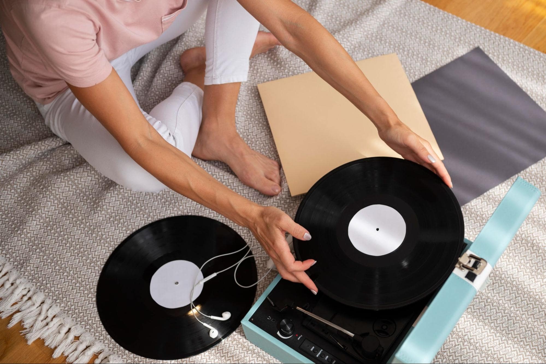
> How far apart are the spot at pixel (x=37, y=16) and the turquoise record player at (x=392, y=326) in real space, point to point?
Measured point to point, the spot at pixel (x=37, y=16) and the turquoise record player at (x=392, y=326) are 70 centimetres apart.
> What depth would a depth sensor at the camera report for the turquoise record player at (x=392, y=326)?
From where the picture was taken, the turquoise record player at (x=392, y=326) is about 107 centimetres away.
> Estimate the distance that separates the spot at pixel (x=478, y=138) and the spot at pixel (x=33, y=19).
Taking depth into account, the spot at pixel (x=478, y=138) and the spot at pixel (x=33, y=19) are 91 centimetres apart.
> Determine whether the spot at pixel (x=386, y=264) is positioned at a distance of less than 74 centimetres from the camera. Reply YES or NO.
NO
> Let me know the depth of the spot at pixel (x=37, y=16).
The z-distance from the camera to the spot at pixel (x=37, y=16) is 101 centimetres.
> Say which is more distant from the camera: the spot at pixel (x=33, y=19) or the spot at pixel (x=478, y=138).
Comparing how far the spot at pixel (x=33, y=19) and the spot at pixel (x=478, y=138) are from the camera, the farther is the spot at pixel (x=478, y=138).
